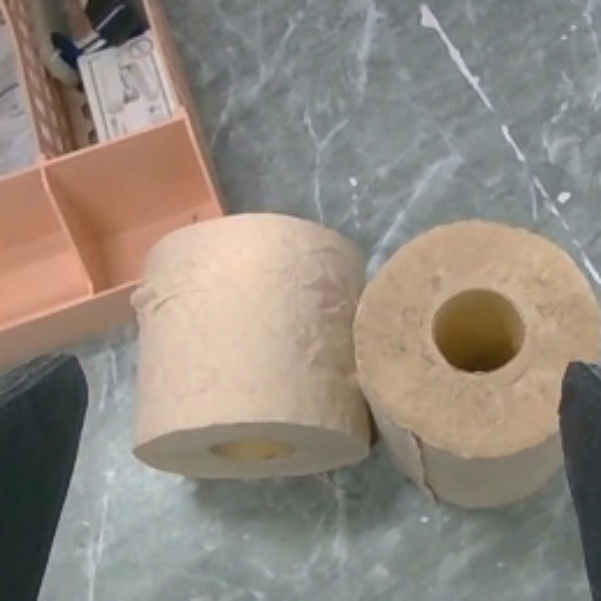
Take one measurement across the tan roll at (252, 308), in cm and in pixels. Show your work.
True size ~ 13.6 cm
Edge pixels: (252, 214), (252, 476)
Size in pixels = 476 - 214 = 262 px
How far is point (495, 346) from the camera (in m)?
0.44
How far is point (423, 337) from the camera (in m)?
0.41
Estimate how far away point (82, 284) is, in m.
0.53
